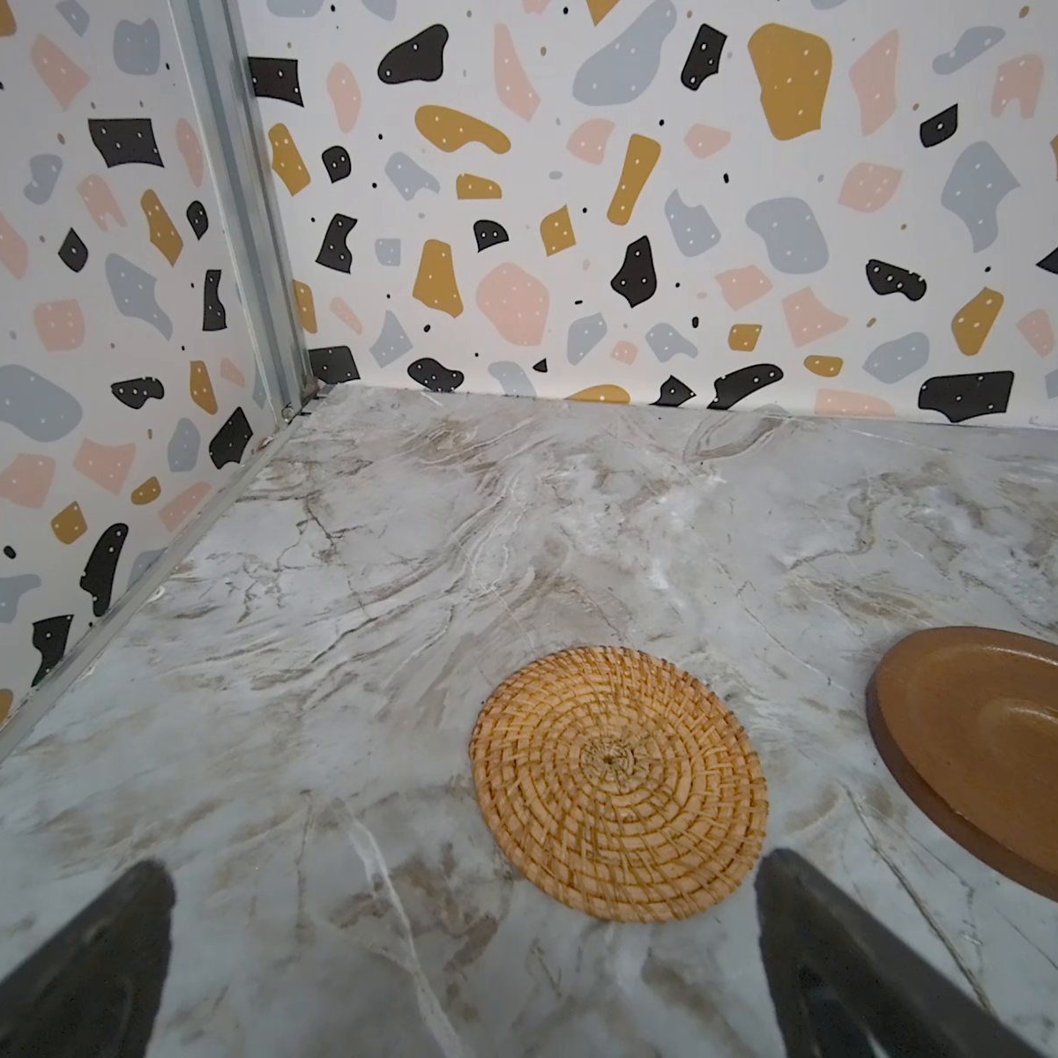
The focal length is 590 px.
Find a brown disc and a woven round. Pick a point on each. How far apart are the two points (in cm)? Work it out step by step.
Brown disc: pixel (1049, 762), depth: about 21.3 cm
Woven round: pixel (614, 762), depth: about 22.5 cm
Offset across the image: about 15.4 cm
Depth offset = 22.5 - 21.3 = 1.2 cm
Distance = sqrt(offset across the image^2 + depth offset^2) = sqrt(15.4^2 + 1.2^2) = 15.4 cm
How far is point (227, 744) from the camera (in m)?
0.246
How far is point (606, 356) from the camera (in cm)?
47.6
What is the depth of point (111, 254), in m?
0.361
